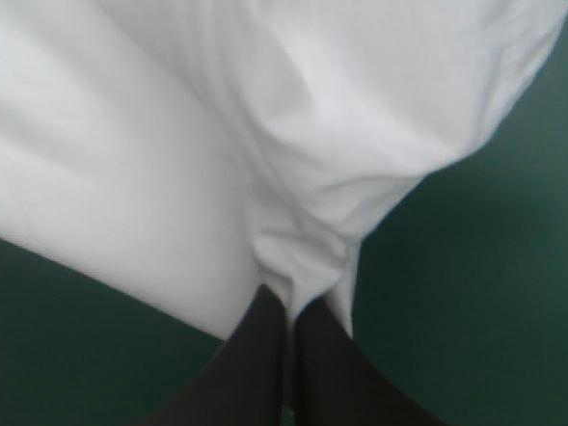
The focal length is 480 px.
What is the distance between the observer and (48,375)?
0.634ft

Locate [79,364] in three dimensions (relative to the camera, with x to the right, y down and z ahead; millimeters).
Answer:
(-79, 59, 188)

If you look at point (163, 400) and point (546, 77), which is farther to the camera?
point (163, 400)

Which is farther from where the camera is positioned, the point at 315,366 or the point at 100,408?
the point at 100,408

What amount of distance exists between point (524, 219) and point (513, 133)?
0.025m

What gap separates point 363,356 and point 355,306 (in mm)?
68

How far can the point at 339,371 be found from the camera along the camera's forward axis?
0.081 m

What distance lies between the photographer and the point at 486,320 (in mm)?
147

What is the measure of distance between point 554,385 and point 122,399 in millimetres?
152

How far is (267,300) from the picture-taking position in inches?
4.26

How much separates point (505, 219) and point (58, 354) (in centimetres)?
16.7

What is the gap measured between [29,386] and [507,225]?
0.189m

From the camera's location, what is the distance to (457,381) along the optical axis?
6.14 inches

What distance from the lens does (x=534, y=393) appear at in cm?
15.2

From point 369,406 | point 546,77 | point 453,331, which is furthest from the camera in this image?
point 453,331

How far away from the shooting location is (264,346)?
89mm

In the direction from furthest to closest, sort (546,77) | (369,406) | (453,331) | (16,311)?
(16,311)
(453,331)
(546,77)
(369,406)

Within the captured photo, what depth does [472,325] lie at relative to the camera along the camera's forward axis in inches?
5.85

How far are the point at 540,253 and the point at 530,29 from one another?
61mm

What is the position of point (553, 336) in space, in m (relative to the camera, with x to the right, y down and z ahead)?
(0.080, 0.037, 0.144)

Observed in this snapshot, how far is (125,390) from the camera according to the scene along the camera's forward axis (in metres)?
0.188

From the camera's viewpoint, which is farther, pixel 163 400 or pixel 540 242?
pixel 163 400

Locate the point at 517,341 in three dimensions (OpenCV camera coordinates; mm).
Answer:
(71, 39, 147)
